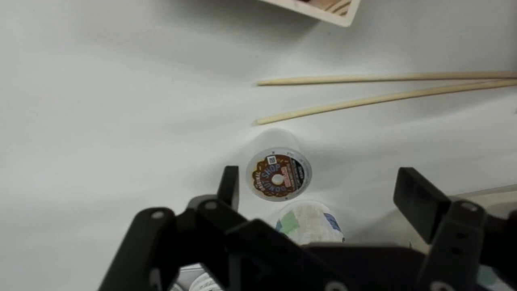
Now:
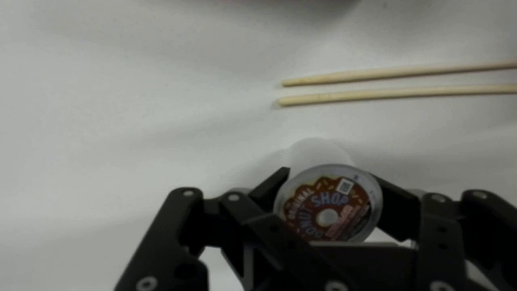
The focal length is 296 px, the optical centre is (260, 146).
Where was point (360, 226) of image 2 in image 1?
[299, 183]
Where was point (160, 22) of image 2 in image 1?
[171, 36]
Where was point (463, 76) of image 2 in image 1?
[384, 83]
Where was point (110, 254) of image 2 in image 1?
[124, 205]
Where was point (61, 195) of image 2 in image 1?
[89, 158]
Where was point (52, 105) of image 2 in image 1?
[88, 91]
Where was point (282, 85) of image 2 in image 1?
[258, 84]
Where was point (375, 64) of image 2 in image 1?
[323, 72]
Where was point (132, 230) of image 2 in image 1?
[143, 187]
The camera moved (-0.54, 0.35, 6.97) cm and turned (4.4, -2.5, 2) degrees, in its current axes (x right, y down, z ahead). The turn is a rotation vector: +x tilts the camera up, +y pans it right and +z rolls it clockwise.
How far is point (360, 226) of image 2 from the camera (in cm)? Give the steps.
Match in image 1: (299, 183)
Lens distortion: small
Without the rotation = (299, 183) rotated by (-4.4, 2.5, -2) degrees = (315, 205)
Disparity in x = 315 − 360 = -45 px
Pixels from centre = 315 − 260 = 55 px
Depth = (focal length × move right − pixels from centre × move ahead) ÷ disparity = (296 × (-0.54) − 55 × 6.97) ÷ (-45) = (-159.84 − 383.35) ÷ (-45) = -543.19 ÷ (-45) = 12.1 cm
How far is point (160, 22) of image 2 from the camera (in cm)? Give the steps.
Match in image 1: (171, 36)
Lens distortion: small
Without the rotation = (171, 36) rotated by (-4.4, 2.5, -2) degrees = (184, 65)
Disparity in y = 65 − 22 = 43 px
Pixels from centre = 65 − 146 = -81 px
Depth = (focal length × move down − pixels from centre × move ahead) ÷ disparity = (296 × 0.35 − (-81) × 6.97) ÷ 43 = (103.6 − (-564.57)) ÷ 43 = 668.17 ÷ 43 = 15.5 cm
